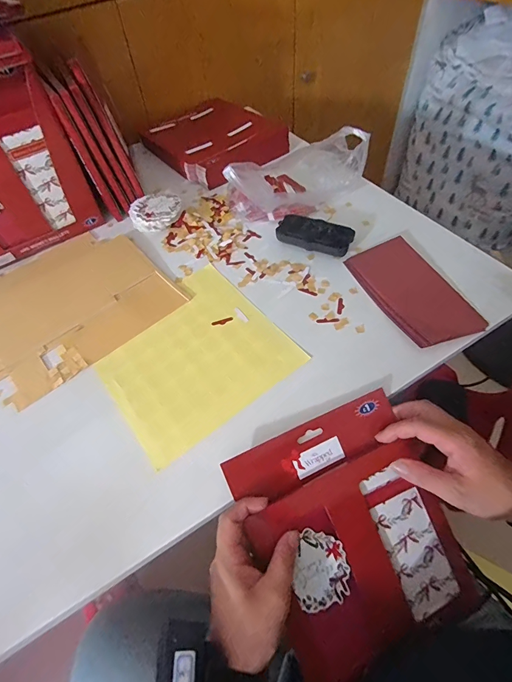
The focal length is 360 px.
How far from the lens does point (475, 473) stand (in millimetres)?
318

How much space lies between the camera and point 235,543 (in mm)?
309

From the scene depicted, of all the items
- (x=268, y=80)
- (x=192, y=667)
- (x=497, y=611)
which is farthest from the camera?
(x=268, y=80)

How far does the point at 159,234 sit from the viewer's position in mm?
587

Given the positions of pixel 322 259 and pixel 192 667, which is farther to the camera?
pixel 322 259

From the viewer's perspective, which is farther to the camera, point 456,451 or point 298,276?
point 298,276

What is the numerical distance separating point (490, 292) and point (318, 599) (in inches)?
16.72

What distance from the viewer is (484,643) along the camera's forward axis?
35.2 cm

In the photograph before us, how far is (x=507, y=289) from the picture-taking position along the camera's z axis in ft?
1.60

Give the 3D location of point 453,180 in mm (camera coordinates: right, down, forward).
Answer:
(672, -546, 1236)

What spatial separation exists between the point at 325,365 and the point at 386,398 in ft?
0.25

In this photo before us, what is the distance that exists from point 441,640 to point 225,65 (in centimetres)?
102.9

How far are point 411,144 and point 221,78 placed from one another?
78.7 centimetres

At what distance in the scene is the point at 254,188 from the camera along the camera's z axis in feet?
1.76

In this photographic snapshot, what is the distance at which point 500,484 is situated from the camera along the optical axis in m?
0.31

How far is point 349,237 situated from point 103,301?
1.199 ft

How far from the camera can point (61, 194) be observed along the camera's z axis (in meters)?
0.54

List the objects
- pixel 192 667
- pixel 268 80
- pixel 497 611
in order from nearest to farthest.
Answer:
pixel 192 667
pixel 497 611
pixel 268 80

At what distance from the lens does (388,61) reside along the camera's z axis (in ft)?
3.68

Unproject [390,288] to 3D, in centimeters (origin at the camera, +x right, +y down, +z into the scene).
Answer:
(18.0, -7.1, 48.3)

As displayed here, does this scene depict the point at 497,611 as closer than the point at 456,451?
No

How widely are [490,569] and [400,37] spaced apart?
4.699 feet

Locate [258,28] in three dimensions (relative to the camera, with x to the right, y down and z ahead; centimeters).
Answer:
(0.4, -68.8, 79.2)
